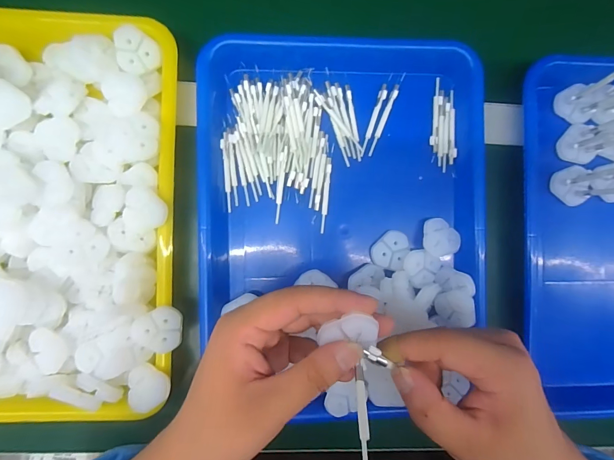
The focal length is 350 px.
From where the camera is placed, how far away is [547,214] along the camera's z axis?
0.325 metres

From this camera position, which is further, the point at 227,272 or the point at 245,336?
the point at 227,272

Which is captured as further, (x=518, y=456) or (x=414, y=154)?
(x=414, y=154)

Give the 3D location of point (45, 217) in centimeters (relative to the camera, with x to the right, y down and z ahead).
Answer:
(-19.8, -1.0, 28.4)

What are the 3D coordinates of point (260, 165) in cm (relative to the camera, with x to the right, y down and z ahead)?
(-4.0, -5.8, 31.7)

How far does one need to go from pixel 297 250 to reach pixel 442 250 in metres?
0.132

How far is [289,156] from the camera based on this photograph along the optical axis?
0.314 m

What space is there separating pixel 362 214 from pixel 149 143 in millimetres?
192

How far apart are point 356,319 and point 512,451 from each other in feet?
0.402

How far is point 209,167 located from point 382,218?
16.1 centimetres

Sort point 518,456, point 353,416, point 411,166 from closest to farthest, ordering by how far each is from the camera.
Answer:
point 518,456
point 353,416
point 411,166

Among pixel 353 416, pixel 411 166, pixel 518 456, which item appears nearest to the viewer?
pixel 518 456

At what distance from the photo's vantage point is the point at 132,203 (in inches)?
11.74

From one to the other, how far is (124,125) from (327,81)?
175 millimetres

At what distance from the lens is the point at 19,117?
297 mm

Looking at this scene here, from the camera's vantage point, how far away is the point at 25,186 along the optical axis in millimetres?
286

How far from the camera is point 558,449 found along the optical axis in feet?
0.663

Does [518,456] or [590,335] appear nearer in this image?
[518,456]

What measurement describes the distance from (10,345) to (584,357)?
1.671 ft

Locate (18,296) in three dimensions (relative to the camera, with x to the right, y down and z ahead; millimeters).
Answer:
(-216, 50, 282)

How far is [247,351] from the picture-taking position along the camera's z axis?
0.204 metres

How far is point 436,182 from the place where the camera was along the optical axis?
1.058 feet

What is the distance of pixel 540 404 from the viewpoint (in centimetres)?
19.9
